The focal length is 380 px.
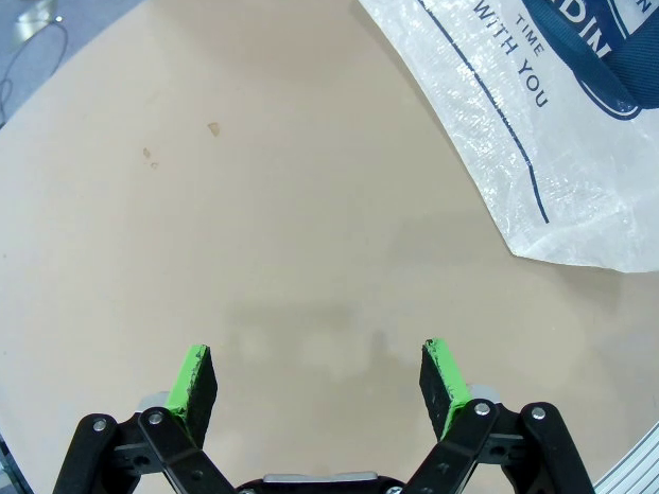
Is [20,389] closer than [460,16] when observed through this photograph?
No

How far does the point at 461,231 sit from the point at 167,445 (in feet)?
0.717

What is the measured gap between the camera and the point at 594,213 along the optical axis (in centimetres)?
18.1

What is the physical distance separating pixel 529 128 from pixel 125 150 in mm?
292

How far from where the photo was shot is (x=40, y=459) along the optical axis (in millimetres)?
246

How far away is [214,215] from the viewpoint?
0.852ft

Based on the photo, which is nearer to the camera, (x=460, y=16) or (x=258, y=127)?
(x=460, y=16)

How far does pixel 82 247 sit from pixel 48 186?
0.078 meters

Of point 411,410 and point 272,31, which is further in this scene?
point 272,31

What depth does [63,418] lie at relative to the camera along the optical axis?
0.817 feet

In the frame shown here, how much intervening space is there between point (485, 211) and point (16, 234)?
0.402 m

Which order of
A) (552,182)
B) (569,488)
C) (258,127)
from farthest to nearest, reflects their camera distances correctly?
(258,127) → (552,182) → (569,488)

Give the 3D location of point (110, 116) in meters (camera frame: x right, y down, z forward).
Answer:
(-0.187, -0.113, 0.280)

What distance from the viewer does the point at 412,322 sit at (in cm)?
24.2

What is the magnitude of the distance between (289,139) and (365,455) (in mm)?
224

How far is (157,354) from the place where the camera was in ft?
0.820

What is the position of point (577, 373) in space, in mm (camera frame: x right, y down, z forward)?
(182, 92, 230)

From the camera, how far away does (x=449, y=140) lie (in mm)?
256

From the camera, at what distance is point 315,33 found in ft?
0.898

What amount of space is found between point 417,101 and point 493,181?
81 mm

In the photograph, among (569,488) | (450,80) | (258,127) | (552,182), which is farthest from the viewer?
(258,127)

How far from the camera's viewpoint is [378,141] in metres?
0.259

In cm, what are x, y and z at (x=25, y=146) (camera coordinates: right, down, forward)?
(-30.1, -10.1, 28.8)
